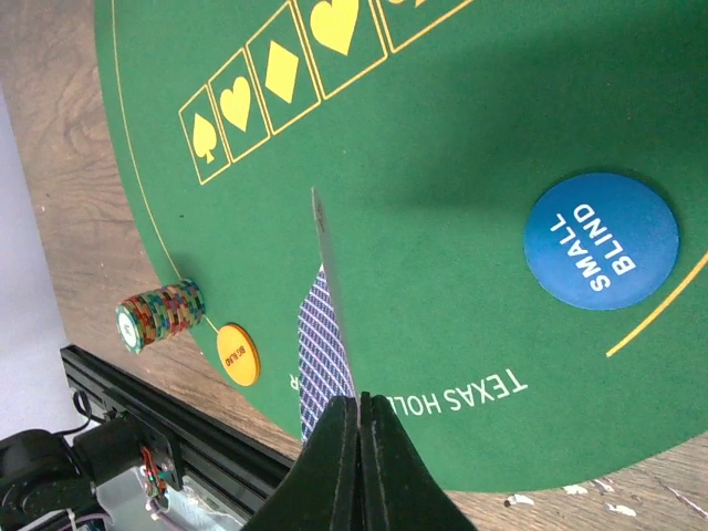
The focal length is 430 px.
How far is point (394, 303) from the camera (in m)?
0.22
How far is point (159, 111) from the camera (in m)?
0.33
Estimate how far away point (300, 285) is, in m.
0.27
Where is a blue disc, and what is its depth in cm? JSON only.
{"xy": [601, 235], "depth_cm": 14.9}
